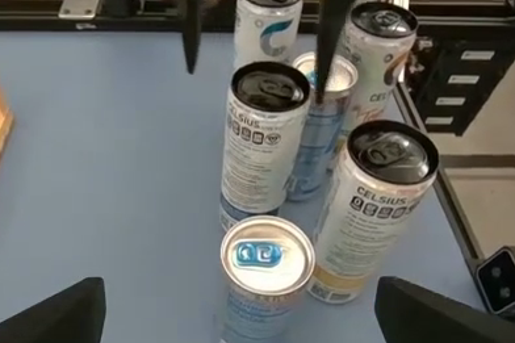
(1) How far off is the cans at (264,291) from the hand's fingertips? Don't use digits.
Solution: five inches
